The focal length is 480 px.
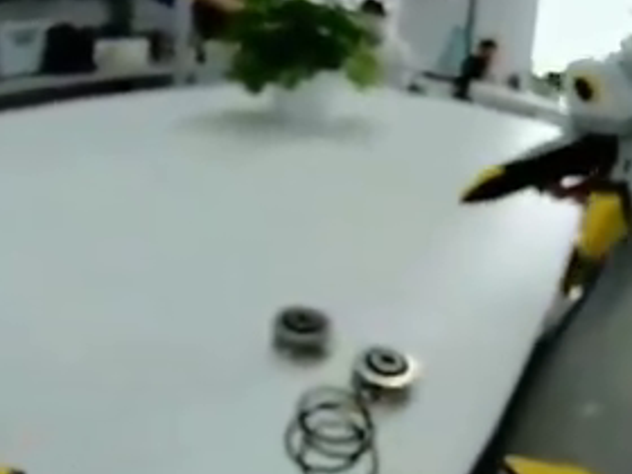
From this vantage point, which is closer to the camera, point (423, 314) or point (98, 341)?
point (98, 341)

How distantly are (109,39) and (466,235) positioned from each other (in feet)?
8.136

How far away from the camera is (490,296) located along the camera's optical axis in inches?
17.13

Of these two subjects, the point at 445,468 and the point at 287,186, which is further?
the point at 287,186

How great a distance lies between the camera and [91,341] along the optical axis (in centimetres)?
30.4

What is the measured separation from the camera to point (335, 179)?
0.694 metres

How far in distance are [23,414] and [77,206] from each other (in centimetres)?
32.7

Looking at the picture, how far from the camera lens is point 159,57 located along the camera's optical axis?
283.6cm

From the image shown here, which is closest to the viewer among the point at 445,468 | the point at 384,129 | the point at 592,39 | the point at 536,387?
the point at 445,468

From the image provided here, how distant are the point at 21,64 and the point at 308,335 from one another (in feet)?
8.057

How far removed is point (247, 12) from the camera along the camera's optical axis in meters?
0.928

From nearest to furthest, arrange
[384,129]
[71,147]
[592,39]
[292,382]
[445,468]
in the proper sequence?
[445,468] < [292,382] < [71,147] < [384,129] < [592,39]

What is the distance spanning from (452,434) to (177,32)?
8.744 ft

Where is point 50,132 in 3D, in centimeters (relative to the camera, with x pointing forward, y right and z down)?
(81.7, -50.8, -21.0)

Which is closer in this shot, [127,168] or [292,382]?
[292,382]

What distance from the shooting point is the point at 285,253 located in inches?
18.19

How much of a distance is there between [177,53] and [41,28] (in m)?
0.777

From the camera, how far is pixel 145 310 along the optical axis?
348mm

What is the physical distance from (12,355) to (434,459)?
11.08 inches

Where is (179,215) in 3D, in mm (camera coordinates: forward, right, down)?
(516, -150, -24)

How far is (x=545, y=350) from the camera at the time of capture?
38.3 cm

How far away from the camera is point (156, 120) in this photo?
94.9 cm

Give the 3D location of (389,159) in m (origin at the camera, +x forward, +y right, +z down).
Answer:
(0.837, 0.131, -0.137)
